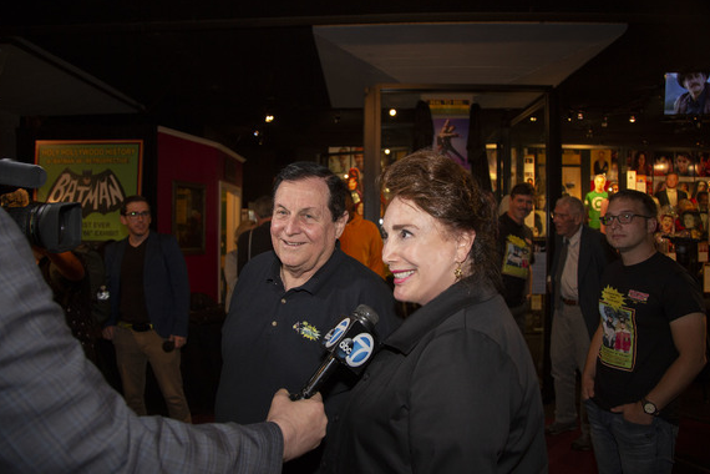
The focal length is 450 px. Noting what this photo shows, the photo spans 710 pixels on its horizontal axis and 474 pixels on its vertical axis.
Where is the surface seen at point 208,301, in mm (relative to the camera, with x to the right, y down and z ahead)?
(-1624, 711, 5019)

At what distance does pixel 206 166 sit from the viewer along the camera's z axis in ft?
28.7

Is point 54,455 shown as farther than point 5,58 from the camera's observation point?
No

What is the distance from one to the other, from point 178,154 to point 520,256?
6.04 m

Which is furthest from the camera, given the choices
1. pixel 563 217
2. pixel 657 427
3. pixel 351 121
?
pixel 351 121

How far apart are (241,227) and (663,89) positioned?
6.04 metres

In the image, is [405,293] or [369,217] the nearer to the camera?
[405,293]

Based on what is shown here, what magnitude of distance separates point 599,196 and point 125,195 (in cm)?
758

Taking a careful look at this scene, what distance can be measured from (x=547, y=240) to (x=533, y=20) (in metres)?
2.08

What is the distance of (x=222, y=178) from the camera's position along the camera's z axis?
9548mm

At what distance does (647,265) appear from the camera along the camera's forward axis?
2.23m

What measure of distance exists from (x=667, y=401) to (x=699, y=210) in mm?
7838

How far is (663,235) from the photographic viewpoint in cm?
727

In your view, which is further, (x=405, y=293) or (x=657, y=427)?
(x=657, y=427)

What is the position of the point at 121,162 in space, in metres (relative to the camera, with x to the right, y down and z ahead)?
(-3.55, -1.13, 6.86)

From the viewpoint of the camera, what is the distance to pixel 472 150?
503 cm

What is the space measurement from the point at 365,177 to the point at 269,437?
3.63 metres

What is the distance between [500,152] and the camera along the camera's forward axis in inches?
224

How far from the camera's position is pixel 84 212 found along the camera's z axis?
666 centimetres

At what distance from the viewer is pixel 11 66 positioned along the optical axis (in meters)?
5.40

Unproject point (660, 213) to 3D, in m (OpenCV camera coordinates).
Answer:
(5.37, -0.41, 7.94)

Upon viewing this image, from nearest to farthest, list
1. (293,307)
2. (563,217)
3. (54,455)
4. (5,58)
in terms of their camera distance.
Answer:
(54,455)
(293,307)
(563,217)
(5,58)

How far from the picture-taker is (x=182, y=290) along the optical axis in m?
3.84
